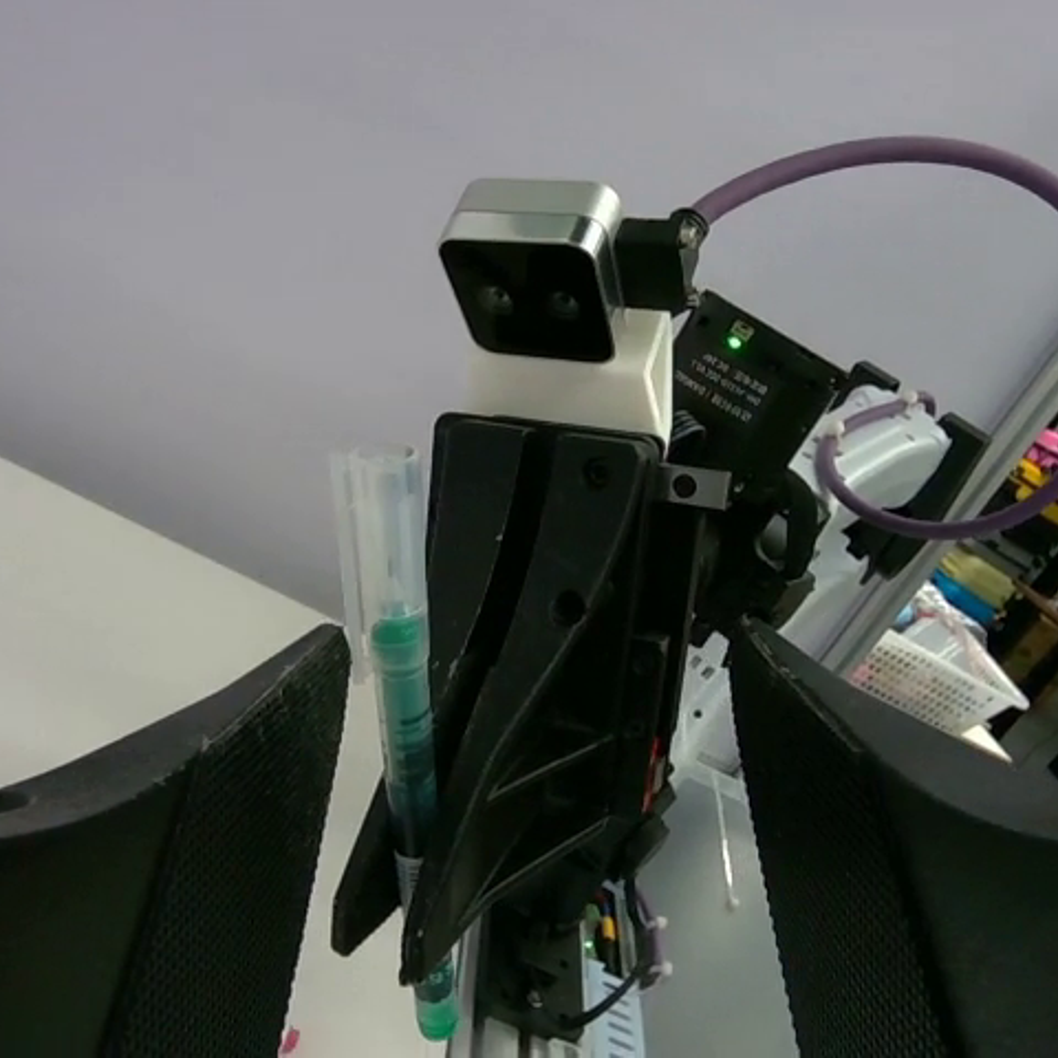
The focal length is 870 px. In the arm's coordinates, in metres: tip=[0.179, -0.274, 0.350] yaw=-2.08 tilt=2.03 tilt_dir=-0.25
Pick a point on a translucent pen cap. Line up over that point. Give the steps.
Translucent pen cap: pixel (380, 494)
Going straight down, the gripper lands at: (382, 909)
Offset right in the image ≈ -0.033 m
Offset up in the image ≈ -0.002 m
Image right, in the arm's axes = (cos(yaw), sin(yaw)) = (cos(-2.08), sin(-2.08)) = (-0.487, -0.873)
Image up, in the arm's axes = (-sin(yaw), cos(yaw)) = (0.873, -0.487)
Move = offset right × image right + offset up × image up = -0.033 × (-0.487, -0.873) + (-0.002) × (0.873, -0.487) = (0.014, 0.030) m
Target = tip + move = (0.179, -0.274) + (0.014, 0.030) = (0.193, -0.244) m
Distance to move = √(0.014² + 0.030²) = 0.033 m
Lined up already (within 0.02 m)? 0.033 ≥ 0.02, so no
